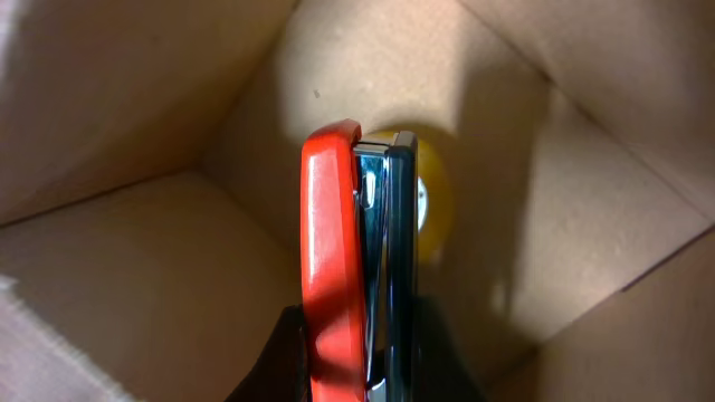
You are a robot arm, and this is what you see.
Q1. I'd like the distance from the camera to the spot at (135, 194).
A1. about 13.7 cm

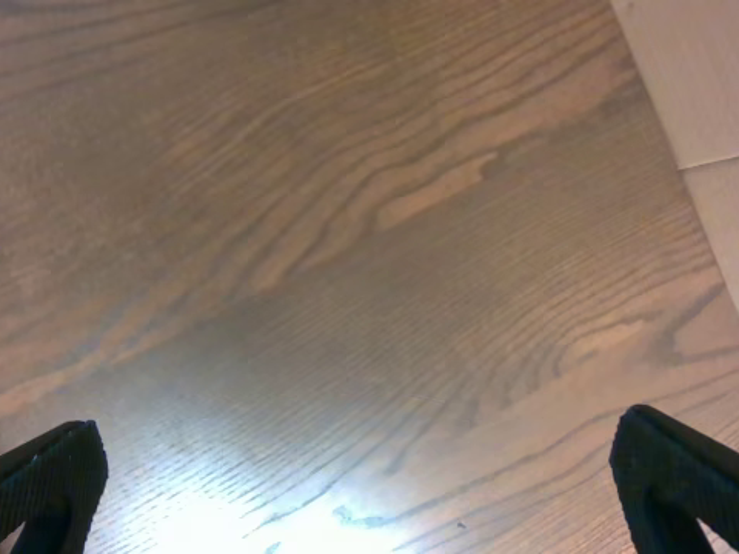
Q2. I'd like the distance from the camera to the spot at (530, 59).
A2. about 42.3 cm

